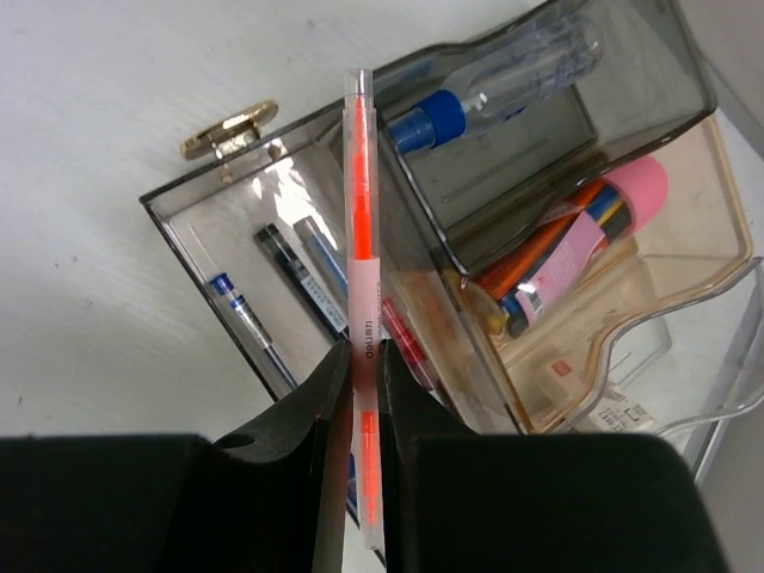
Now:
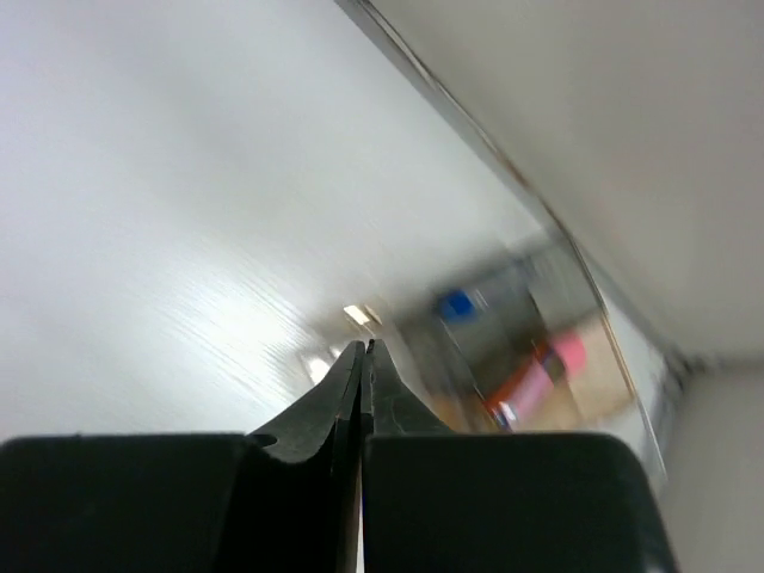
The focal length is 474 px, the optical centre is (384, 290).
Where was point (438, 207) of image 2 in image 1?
out of view
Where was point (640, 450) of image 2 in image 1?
[738, 332]
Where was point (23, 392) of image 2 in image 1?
out of view
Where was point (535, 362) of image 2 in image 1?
[579, 209]
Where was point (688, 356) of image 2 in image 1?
out of view
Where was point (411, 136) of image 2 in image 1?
out of view
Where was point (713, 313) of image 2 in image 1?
out of view
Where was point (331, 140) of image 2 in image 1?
out of view
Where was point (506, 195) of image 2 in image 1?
out of view
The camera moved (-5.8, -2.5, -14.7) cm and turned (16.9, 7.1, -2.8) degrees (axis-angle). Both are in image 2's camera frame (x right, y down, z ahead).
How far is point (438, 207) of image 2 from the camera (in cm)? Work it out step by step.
In image 1: out of view, so can't triangulate
Depth: about 41.6 cm
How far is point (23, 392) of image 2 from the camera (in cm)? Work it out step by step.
In image 1: out of view, so can't triangulate
Depth: about 25.0 cm
